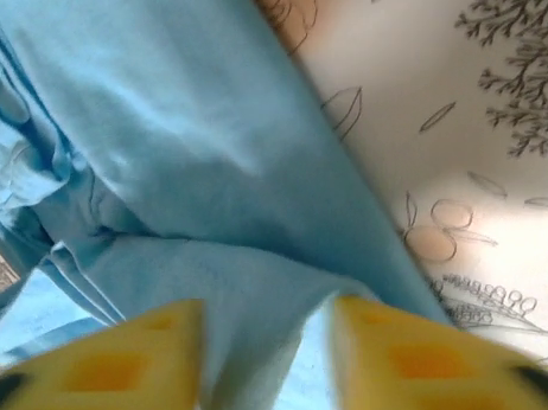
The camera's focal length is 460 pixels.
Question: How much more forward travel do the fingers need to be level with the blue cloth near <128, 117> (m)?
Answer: 0.046 m

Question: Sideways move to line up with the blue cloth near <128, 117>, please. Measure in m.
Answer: 0.037 m to the left

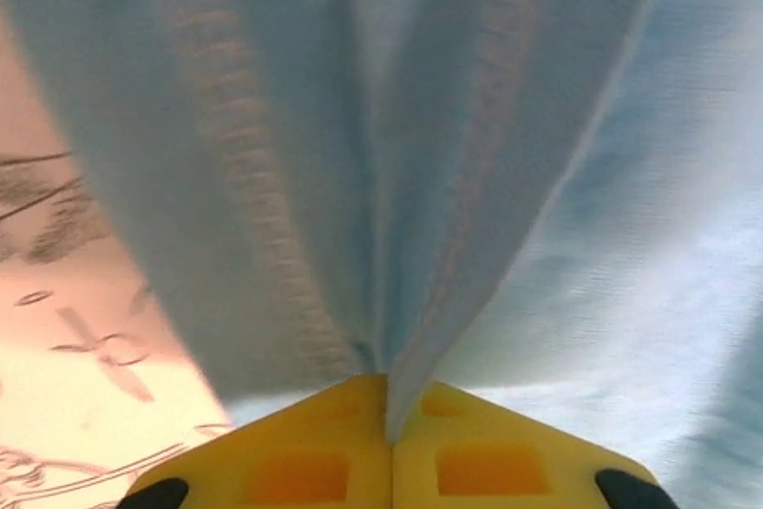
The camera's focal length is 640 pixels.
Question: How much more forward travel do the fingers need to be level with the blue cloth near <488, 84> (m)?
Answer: 0.006 m

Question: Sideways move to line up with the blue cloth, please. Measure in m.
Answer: 0.012 m to the right

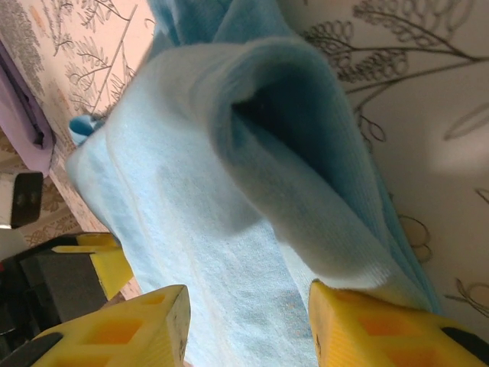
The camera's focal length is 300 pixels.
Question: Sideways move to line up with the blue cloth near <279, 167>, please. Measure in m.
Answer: 0.007 m to the right

